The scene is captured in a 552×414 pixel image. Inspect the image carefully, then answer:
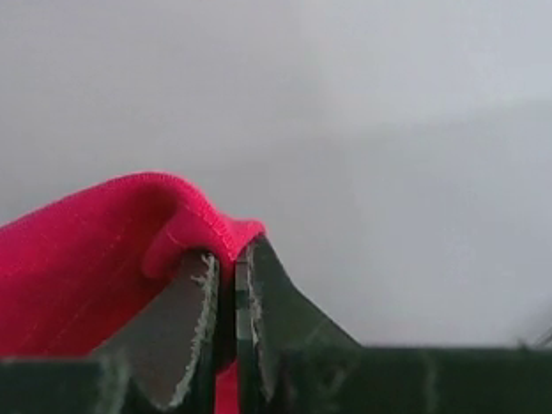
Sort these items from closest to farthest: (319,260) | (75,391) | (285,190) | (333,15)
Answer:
1. (75,391)
2. (333,15)
3. (285,190)
4. (319,260)

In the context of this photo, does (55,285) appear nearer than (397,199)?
Yes

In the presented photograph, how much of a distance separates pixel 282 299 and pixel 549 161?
3.210 ft

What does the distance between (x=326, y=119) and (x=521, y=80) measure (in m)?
0.259

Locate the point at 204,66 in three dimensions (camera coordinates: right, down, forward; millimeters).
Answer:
(-90, -177, 861)

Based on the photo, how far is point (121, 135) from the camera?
907mm

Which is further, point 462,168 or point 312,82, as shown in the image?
point 462,168

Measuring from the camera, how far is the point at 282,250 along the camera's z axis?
3.441 ft

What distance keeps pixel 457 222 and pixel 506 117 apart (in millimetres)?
182

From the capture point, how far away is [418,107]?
92.3 centimetres

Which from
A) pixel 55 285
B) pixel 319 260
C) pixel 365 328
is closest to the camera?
pixel 55 285

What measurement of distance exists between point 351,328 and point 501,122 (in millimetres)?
419

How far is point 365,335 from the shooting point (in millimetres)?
1176

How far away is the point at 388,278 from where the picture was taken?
110.4 centimetres

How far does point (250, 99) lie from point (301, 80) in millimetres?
71

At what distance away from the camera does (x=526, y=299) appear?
45.81 inches

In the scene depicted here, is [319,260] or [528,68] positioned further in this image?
[319,260]

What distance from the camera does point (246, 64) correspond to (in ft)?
2.836

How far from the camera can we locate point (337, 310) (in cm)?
113.6

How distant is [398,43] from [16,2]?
1.529ft

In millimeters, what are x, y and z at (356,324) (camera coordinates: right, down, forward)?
(131, 191, 1160)

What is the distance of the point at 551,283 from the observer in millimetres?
1146

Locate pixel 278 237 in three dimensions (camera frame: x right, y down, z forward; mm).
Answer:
(3, 44, 1035)
